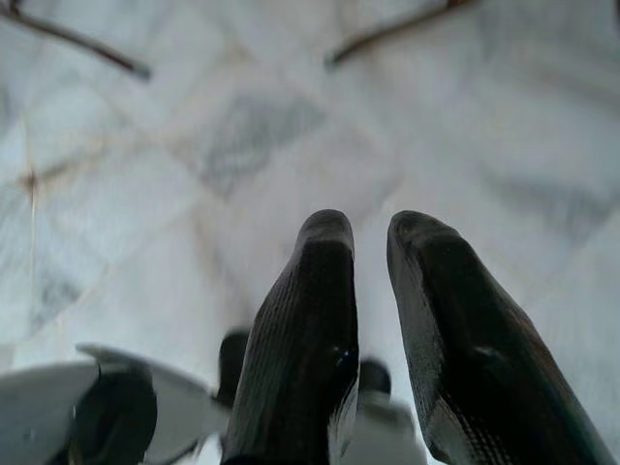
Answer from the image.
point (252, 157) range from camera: 74 centimetres.
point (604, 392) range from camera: 58 centimetres.
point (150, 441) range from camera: 32 centimetres.
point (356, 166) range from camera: 70 centimetres.
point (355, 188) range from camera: 69 centimetres.
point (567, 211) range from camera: 66 centimetres.
